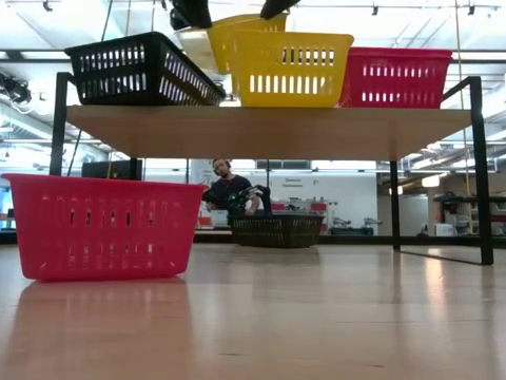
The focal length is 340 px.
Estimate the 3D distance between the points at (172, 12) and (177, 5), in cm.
5.0
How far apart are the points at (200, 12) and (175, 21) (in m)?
0.094
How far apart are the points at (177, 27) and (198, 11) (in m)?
0.110
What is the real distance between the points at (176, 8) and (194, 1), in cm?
4.5
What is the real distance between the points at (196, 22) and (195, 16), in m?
0.016
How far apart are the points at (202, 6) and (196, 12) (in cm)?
1.3
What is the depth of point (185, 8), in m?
0.528
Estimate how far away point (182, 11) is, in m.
0.527
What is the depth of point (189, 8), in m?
0.506
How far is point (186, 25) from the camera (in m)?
0.607
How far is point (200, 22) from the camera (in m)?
0.513
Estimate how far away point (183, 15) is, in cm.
53.4
